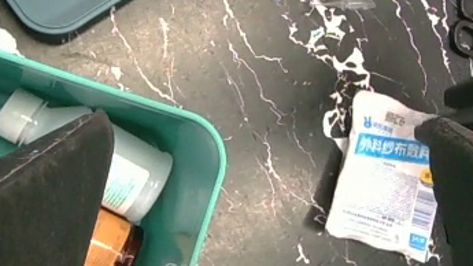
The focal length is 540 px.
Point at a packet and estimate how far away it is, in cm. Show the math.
Position in the image: (383, 202)
Endpoints: (376, 247), (406, 108)
Size in pixels = √((406 - 376)² + (247 - 108)²) = 142 px
Real size ≈ 10.6 cm
Depth = focal length × real size / size in pixels = 540 × 10.6 / 142 = 40.3 cm
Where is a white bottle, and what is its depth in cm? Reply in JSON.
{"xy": [139, 174], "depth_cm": 30.7}
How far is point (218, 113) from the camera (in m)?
0.378
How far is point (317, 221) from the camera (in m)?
0.395
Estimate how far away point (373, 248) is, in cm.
41.0
